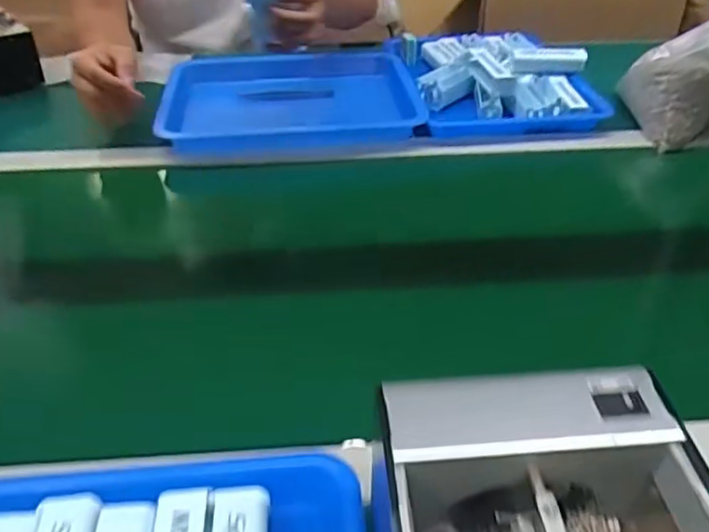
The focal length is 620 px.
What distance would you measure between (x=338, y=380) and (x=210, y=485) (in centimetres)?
81.1

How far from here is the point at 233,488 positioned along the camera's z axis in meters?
0.37

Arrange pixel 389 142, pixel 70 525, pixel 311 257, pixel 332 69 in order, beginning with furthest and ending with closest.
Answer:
pixel 311 257
pixel 332 69
pixel 389 142
pixel 70 525

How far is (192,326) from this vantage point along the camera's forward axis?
112.2 cm

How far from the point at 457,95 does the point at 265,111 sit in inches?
10.38

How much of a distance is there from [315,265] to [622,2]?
72.1cm

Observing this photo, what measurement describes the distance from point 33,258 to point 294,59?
57.6 centimetres

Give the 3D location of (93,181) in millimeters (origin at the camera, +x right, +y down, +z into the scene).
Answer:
(-468, -151, 1118)

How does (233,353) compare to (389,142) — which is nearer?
(389,142)

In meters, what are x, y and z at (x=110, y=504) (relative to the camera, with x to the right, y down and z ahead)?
(-0.142, 0.139, 0.363)

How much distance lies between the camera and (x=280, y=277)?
1.17 m

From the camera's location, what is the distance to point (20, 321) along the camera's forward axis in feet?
3.50

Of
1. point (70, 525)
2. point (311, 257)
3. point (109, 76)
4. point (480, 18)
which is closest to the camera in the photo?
point (70, 525)

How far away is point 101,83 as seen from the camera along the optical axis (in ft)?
2.25

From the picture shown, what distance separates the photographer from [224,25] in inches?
40.27

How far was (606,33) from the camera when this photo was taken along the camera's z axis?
114.0 centimetres

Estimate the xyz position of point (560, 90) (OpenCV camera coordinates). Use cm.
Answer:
(27.7, -23.6, 84.0)

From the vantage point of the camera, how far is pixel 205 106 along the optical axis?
0.82m

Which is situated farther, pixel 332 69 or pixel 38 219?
pixel 38 219

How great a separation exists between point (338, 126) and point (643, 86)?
1.241ft

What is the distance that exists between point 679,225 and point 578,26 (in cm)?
50.0

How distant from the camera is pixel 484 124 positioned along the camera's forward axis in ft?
2.57

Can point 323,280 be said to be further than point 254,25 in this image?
Yes
